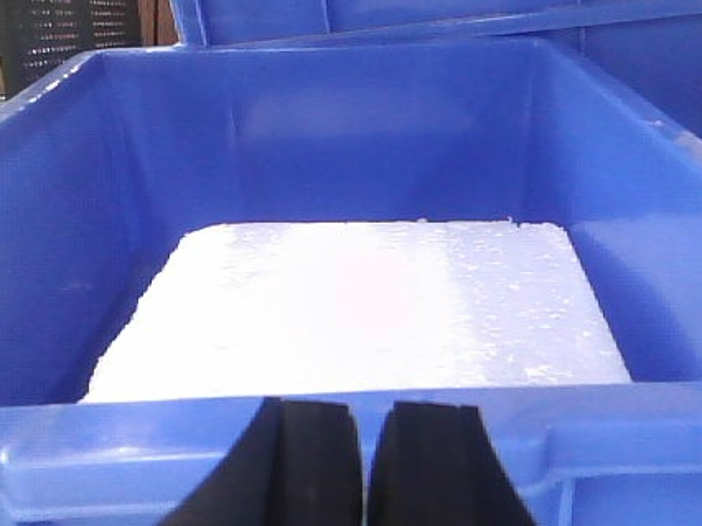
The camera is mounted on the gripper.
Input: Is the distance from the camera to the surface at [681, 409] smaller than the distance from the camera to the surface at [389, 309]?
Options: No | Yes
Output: Yes
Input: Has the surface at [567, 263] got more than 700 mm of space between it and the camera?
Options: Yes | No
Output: No
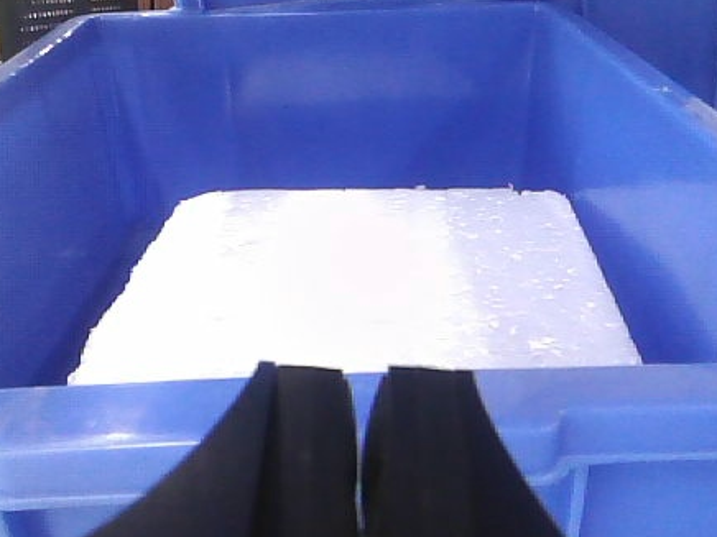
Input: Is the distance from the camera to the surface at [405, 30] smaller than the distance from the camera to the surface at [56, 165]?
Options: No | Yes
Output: No
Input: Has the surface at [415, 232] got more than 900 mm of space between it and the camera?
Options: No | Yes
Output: No
